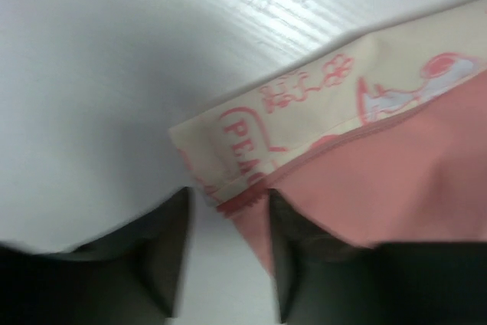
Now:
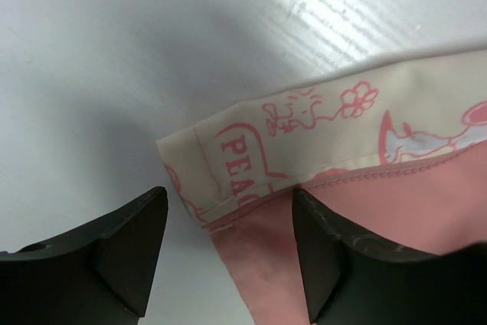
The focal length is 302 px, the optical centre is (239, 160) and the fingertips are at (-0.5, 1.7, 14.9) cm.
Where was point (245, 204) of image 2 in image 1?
[254, 183]
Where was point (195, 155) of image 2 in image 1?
[202, 138]
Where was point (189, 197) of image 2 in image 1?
[200, 176]
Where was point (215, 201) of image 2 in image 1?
[225, 180]
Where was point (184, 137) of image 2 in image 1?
[192, 123]
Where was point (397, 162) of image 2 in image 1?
[376, 121]
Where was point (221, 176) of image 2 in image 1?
[228, 158]
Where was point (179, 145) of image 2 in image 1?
[188, 130]
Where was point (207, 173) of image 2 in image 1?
[213, 155]
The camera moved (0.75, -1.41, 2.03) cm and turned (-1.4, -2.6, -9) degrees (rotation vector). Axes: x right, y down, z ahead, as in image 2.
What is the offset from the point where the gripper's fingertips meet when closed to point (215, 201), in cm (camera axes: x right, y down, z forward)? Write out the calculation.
In image 1: (225, 180)
Lens distortion: small
Corrected for the turn = (225, 180) rotated by (1.4, 2.6, 9) degrees = (236, 171)
Shift in y = 171 - 201 = -30 px
Pixels from centre = 171 - 160 = 11 px
Depth = (focal length * move down - pixels from centre * move ahead) / shift = (302 * (-1.41) - 11 * 2.03) / (-30) = (-425.82 - 22.33) / (-30) = -448.15 / (-30) = 14.9 cm
Right of the camera = (x - centre x) * depth / focal length = (215 - 239) * 14.9 / 302 = -1.2 cm
Down from the camera = (y - centre y) * depth / focal length = (201 - 160) * 14.9 / 302 = 2.0 cm
From the fingertips = (right, down, depth) - fingertips = (-1.2, 2.0, 14.9) - (-0.5, 1.7, 14.9) = (-0.7, 0.3, 0.0) cm
Between the fingers? yes
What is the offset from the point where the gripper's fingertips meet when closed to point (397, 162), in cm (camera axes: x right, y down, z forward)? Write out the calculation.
In image 1: (376, 121)
Lens distortion: small
Corrected for the turn = (376, 121) rotated by (1.4, 2.6, 9) degrees = (398, 136)
Shift in y = 136 - 162 = -26 px
Pixels from centre = 136 - 160 = -24 px
Depth = (focal length * move down - pixels from centre * move ahead) / shift = (302 * (-1.41) - (-24) * 2.03) / (-26) = (-425.82 - (-48.72)) / (-26) = -377.1 / (-26) = 14.5 cm
Right of the camera = (x - centre x) * depth / focal length = (397 - 239) * 14.5 / 302 = 7.6 cm
Down from the camera = (y - centre y) * depth / focal length = (162 - 160) * 14.5 / 302 = 0.1 cm
From the fingertips = (right, down, depth) - fingertips = (7.6, 0.1, 14.5) - (-0.5, 1.7, 14.9) = (8.1, -1.6, -0.4) cm
Between the fingers? no
